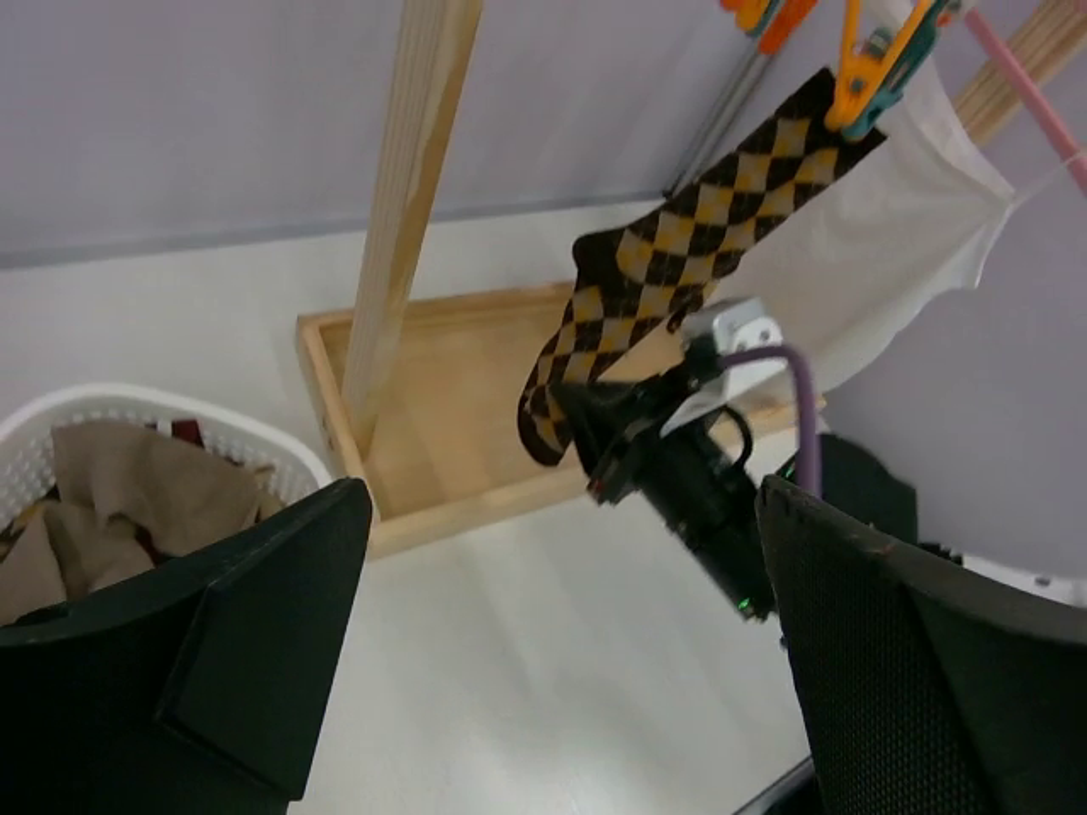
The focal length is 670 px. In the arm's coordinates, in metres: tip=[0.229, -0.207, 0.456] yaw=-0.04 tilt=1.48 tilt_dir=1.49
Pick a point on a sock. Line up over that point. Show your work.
Sock: at (651, 270)
Going straight down, the gripper lands at: (360, 747)
Gap right in the picture: about 0.112 m
Gap up in the picture: about 0.245 m
Picture right, in the arm's axes = (cos(yaw), sin(yaw)) = (cos(-0.04), sin(-0.04)) = (0.999, -0.040)
Picture up, in the arm's axes = (-sin(yaw), cos(yaw)) = (0.040, 0.999)
Move = gap right * picture right + gap up * picture up = 0.112 * (0.999, -0.040) + 0.245 * (0.040, 0.999) = (0.122, 0.240) m
New position = tip + move = (0.229, -0.207) + (0.122, 0.240) = (0.351, 0.033) m
Length of the move = sqrt(0.122^2 + 0.240^2) = 0.269 m
Lined up already (within 0.02 m)? 0.269 >= 0.02, so no
